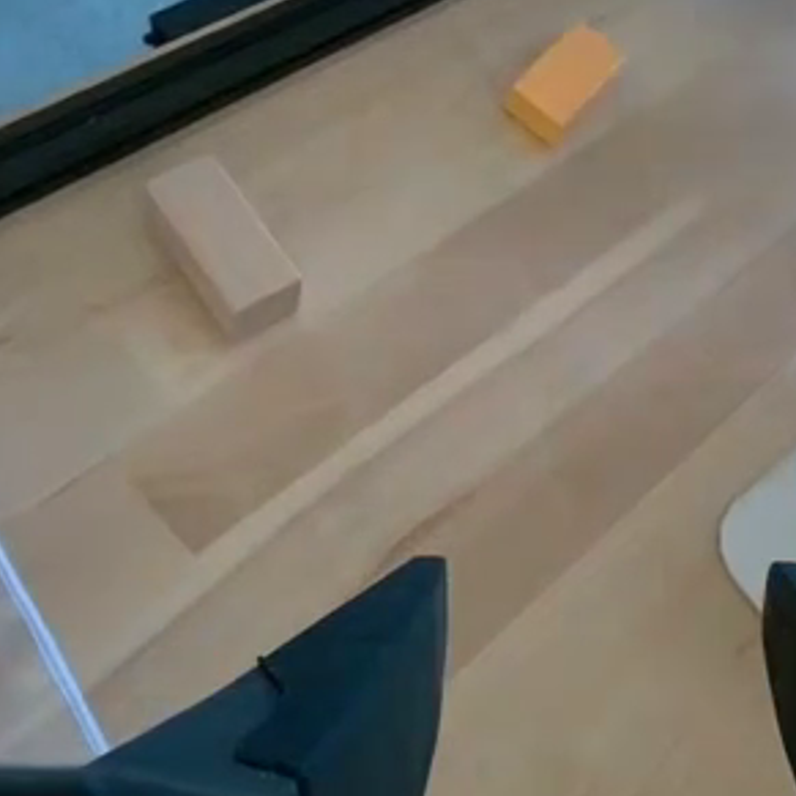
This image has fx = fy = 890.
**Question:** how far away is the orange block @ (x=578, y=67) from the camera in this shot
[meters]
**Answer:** Approximately 0.44 meters.

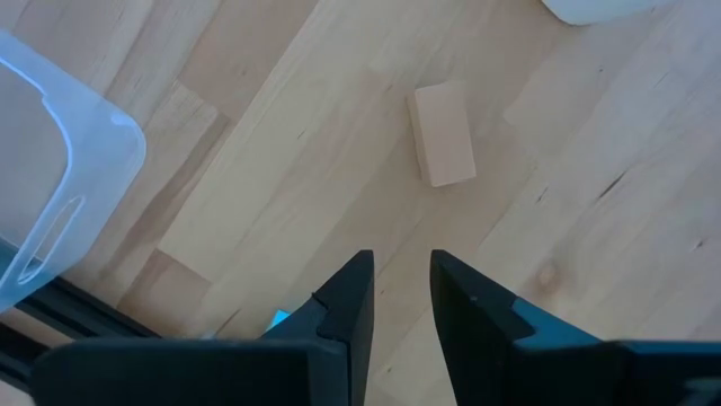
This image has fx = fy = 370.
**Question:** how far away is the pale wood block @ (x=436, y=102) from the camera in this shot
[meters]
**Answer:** Approximately 0.23 meters.

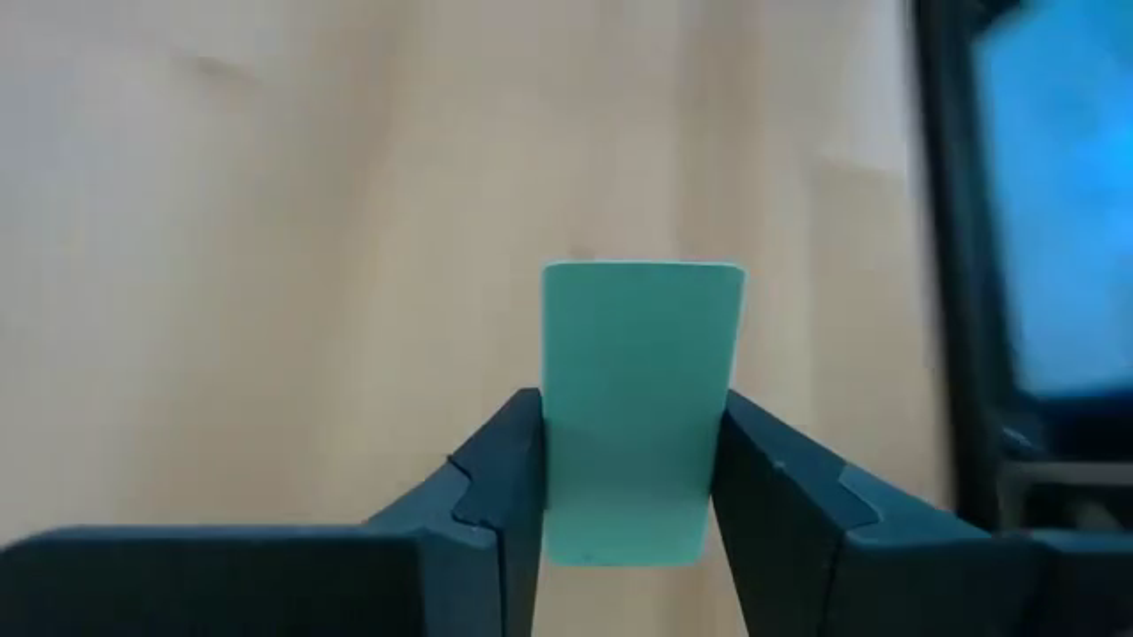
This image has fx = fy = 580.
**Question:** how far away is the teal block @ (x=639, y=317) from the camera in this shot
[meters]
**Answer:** Approximately 0.09 meters.

